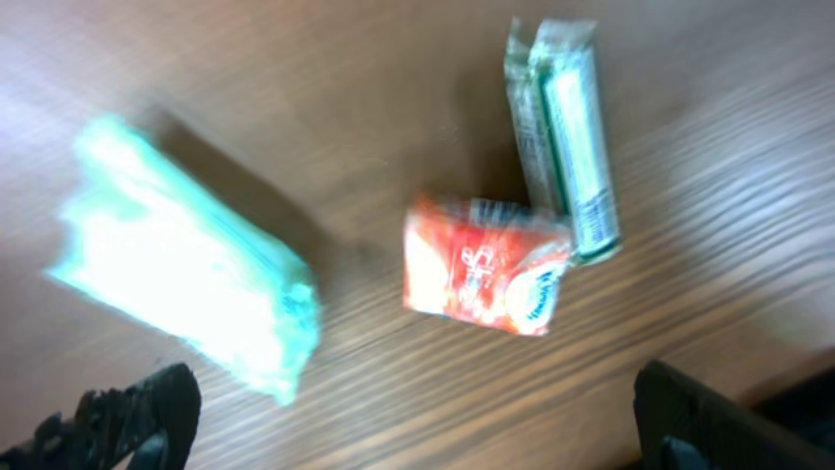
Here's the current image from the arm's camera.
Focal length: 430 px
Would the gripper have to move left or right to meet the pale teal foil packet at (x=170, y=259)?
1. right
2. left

2

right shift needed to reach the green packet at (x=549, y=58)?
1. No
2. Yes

2

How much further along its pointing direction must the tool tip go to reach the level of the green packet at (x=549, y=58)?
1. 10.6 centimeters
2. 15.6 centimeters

1

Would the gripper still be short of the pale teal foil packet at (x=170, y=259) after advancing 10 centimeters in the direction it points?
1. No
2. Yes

1

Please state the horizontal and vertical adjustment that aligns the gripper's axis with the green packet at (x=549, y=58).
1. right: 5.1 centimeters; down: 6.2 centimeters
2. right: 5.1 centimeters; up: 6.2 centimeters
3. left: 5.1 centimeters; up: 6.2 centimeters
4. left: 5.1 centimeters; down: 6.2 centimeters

2

